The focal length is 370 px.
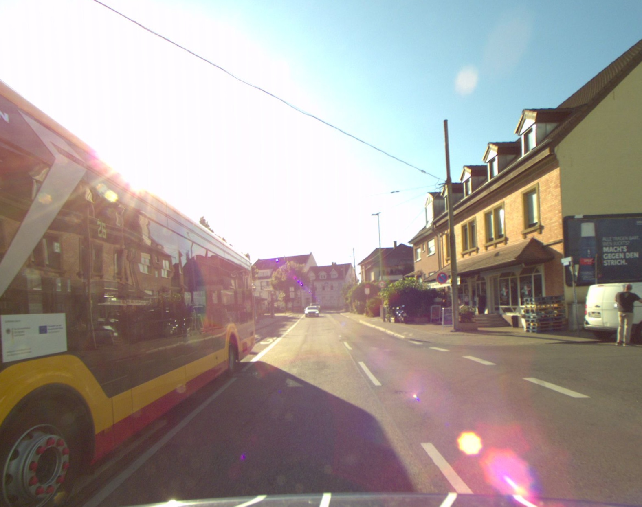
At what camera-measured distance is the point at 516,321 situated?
17652 millimetres

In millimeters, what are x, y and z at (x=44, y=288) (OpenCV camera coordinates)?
(-4584, 618, 6239)

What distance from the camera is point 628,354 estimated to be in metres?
9.70

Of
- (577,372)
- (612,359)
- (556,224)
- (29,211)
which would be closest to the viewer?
(29,211)

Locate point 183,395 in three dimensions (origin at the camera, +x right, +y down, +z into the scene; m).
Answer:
(-2.00, 2.08, 5.20)

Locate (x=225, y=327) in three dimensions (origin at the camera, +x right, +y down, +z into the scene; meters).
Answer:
(-2.08, 1.67, 8.12)

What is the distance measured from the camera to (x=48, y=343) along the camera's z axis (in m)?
2.78

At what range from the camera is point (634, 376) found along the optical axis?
23.8ft

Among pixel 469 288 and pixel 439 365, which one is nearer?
pixel 439 365

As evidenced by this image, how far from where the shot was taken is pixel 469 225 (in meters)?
24.1

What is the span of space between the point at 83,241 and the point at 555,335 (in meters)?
16.1

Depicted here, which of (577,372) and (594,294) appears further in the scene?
(594,294)

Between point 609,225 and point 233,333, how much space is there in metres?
15.5

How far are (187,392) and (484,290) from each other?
20232 millimetres

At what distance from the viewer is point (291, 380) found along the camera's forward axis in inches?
321

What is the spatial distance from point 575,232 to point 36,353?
1748 cm

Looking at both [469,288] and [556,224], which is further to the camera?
[469,288]

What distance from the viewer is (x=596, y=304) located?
1215cm

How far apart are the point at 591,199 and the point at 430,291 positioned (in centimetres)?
1433

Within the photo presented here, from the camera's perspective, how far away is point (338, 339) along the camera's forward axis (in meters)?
17.8

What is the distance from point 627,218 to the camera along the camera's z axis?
1512 centimetres

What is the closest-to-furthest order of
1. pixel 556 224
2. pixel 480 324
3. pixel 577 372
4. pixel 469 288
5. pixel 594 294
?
1. pixel 577 372
2. pixel 594 294
3. pixel 556 224
4. pixel 480 324
5. pixel 469 288

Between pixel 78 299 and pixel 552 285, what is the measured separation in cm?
1690
